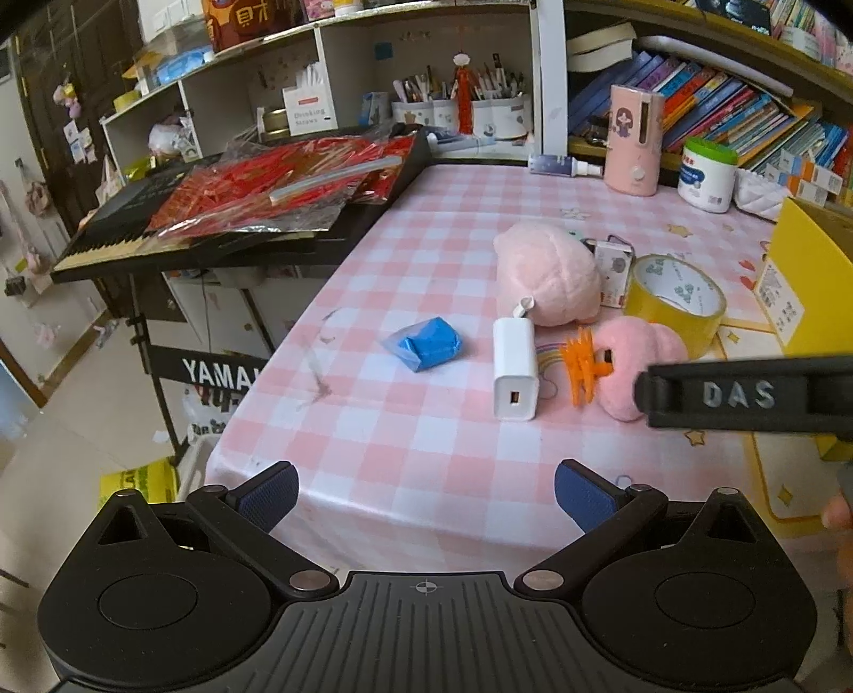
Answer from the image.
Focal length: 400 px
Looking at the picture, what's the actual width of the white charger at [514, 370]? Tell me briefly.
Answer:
Around 2.5 centimeters, I'd say.
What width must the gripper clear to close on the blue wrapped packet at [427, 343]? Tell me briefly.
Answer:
That'd be about 3.4 centimeters.
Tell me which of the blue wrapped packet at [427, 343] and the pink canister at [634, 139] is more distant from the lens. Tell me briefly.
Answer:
That's the pink canister.
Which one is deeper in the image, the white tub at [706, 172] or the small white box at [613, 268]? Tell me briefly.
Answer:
It would be the white tub.
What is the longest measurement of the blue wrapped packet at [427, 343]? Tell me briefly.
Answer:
I make the blue wrapped packet at [427, 343] about 4.7 centimeters.
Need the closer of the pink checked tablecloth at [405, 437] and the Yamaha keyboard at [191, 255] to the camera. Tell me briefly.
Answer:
The pink checked tablecloth is closest.
